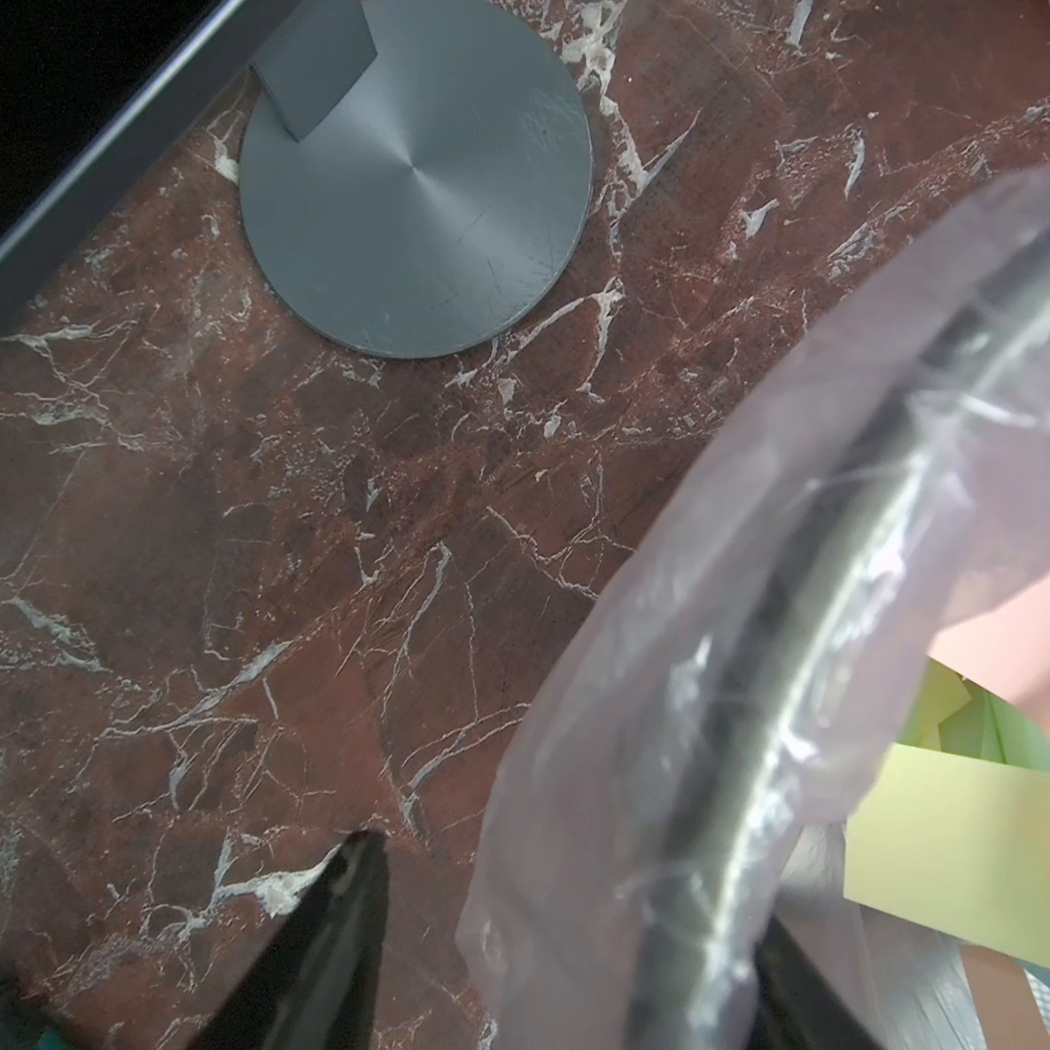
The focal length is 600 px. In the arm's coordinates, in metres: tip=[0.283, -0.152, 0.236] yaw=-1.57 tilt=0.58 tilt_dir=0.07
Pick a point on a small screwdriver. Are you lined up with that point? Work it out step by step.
Small screwdriver: at (5, 1011)
Where the gripper would land: (546, 666)
Offset right in the image ≈ -0.279 m
Offset up in the image ≈ -0.163 m
Image right, in the arm's axes = (cos(yaw), sin(yaw)) = (cos(-1.57), sin(-1.57)) = (0.001, -1.000)
Image up, in the arm's axes = (-sin(yaw), cos(yaw)) = (1.000, 0.001)
Move = offset right * image right + offset up * image up = -0.279 * (0.001, -1.000) + (-0.163) * (1.000, 0.001) = (-0.163, 0.279) m
New position = tip + move = (0.283, -0.152) + (-0.163, 0.279) = (0.120, 0.127) m
Distance to move = sqrt((-0.163)^2 + 0.279^2) = 0.323 m
Lined up (within 0.02 m)? 0.323 >= 0.02, so no
